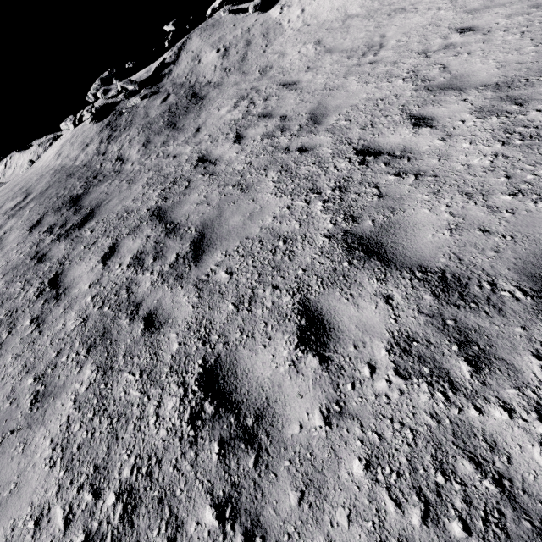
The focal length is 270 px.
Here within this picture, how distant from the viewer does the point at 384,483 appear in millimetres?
1686

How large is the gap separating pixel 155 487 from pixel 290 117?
7.22m

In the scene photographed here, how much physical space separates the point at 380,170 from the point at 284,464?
3.84 meters

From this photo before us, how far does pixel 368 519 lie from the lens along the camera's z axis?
1.60 meters

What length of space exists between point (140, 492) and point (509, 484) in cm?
245

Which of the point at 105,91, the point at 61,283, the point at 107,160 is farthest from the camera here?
the point at 105,91

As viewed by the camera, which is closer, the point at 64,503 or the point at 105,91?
the point at 64,503

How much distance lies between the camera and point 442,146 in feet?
12.7

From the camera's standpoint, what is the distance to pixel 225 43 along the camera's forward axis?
12961 millimetres

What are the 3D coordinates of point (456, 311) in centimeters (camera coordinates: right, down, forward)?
(155, 34, 227)

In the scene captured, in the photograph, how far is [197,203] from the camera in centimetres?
521

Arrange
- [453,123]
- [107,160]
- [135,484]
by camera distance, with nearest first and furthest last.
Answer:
[135,484]
[453,123]
[107,160]

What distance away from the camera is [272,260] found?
343cm

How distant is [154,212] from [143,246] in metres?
1.14

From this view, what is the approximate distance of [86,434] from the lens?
254 cm

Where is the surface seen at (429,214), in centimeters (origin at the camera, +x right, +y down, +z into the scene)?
(181, -64, 309)

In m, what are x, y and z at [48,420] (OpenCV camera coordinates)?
(-2.29, 1.54, 2.79)

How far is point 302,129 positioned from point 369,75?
250 centimetres

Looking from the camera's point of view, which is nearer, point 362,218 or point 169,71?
point 362,218

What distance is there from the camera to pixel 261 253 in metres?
3.59

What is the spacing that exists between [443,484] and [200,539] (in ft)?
5.15

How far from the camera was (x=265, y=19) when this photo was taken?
44.3 ft

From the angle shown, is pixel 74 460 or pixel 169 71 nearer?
pixel 74 460
